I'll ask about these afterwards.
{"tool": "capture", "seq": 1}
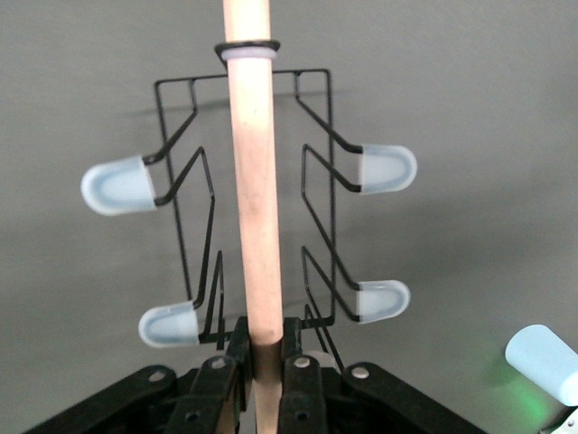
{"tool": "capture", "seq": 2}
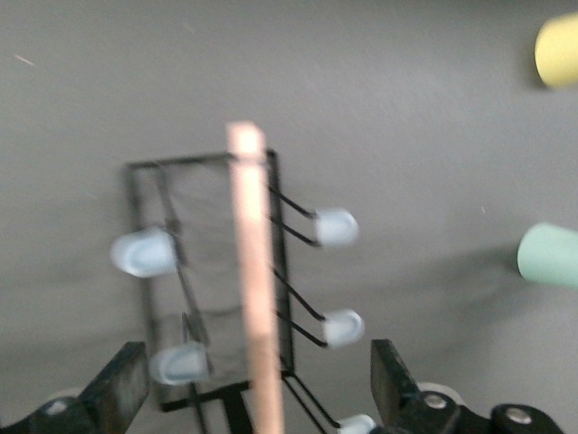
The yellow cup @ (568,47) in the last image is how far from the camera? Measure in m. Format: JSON {"value_m": 0.427}
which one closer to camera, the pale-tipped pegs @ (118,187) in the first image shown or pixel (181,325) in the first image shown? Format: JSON {"value": "pale-tipped pegs @ (118,187) in the first image shown"}
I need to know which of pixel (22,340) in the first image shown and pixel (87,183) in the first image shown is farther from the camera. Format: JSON {"value": "pixel (22,340) in the first image shown"}
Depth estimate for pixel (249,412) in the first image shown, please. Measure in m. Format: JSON {"value_m": 0.439}
